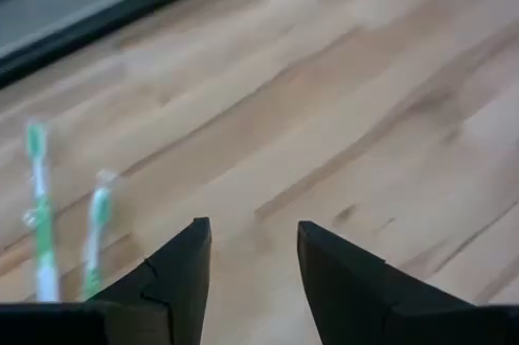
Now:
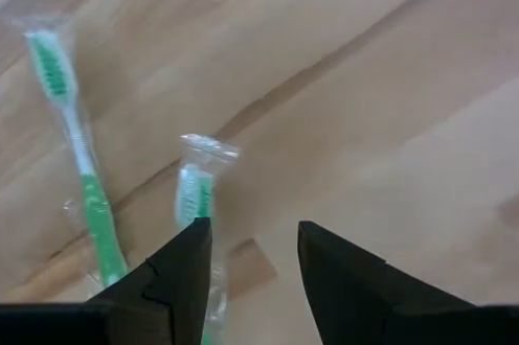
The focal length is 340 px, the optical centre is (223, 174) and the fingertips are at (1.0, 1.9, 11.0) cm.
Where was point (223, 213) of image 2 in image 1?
[115, 216]
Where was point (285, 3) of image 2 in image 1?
[155, 120]
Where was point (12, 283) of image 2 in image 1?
out of view
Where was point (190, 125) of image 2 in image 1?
[106, 170]
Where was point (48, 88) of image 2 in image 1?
[30, 150]
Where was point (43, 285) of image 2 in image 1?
out of view
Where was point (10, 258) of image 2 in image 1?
out of view
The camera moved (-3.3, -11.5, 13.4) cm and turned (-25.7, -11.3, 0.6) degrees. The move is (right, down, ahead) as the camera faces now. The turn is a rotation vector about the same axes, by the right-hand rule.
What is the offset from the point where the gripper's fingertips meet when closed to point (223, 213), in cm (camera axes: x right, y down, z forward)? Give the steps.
Same point in image 1: (115, 216)
Lens distortion: small
Without the rotation = (115, 216) rotated by (25.7, 11.3, -0.6) degrees = (183, 61)
Shift in y = 61 - 213 = -152 px
Pixels from centre = 61 - 174 = -113 px
Depth = (focal length * move down - pixels from centre * move ahead) / shift = (340 * (-11.5) - (-113) * 13.4) / (-152) = (-3910 - (-1514.2)) / (-152) = -2395.8 / (-152) = 15.8 cm
Right of the camera = (x - centre x) * depth / focal length = (223 - 223) * 15.8 / 340 = 0.0 cm
Down from the camera = (y - centre y) * depth / focal length = (213 - 174) * 15.8 / 340 = 1.8 cm
From the fingertips = (right, down, depth) - fingertips = (0.0, 1.8, 15.8) - (1.0, 1.9, 11.0) = (-1.0, -0.1, 4.8) cm
Between the fingers? no
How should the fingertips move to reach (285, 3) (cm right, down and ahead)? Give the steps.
Same point in image 1: (155, 120)
Lens distortion: small
Without the rotation = (155, 120) rotated by (25.7, 11.3, -0.6) degrees = (216, -58)
Shift in x = 216 - 285 = -69 px
Pixels from centre = 216 - 223 = -7 px
Depth = (focal length * move right - pixels from centre * move ahead) / shift = (340 * (-3.3) - (-7) * 13.4) / (-69) = (-1122 - (-93.8)) / (-69) = -1028.2 / (-69) = 14.9 cm
Right of the camera = (x - centre x) * depth / focal length = (285 - 223) * 14.9 / 340 = 2.7 cm
Down from the camera = (y - centre y) * depth / focal length = (3 - 174) * 14.9 / 340 = -7.5 cm
From the fingertips = (right, down, depth) - fingertips = (2.7, -7.5, 14.9) - (1.0, 1.9, 11.0) = (1.7, -9.4, 3.9) cm
Between the fingers? no
